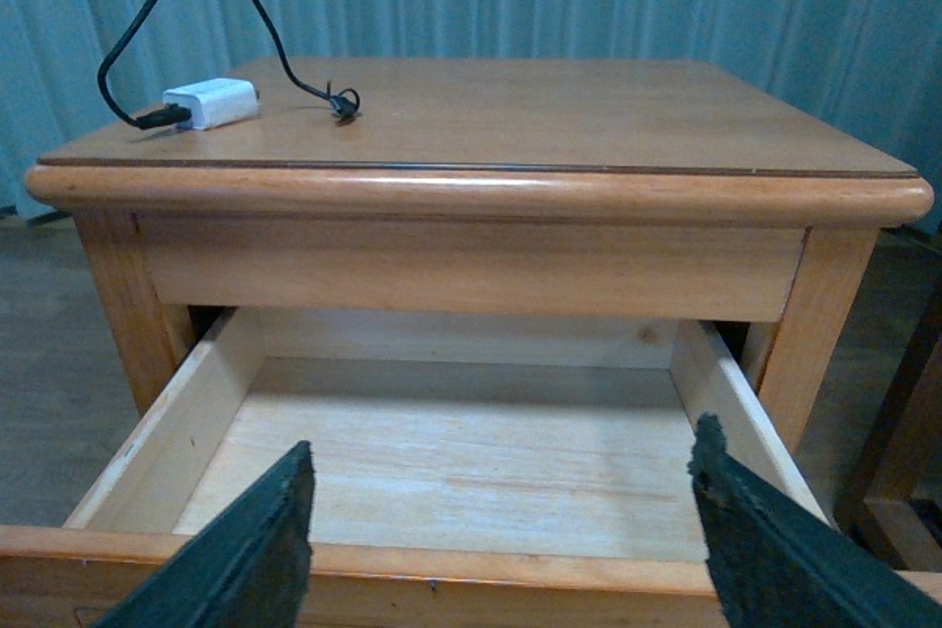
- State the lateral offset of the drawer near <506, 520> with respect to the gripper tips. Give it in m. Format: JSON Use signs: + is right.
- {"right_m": 0.030}
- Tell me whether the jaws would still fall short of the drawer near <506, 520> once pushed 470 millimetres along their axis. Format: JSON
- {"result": false}
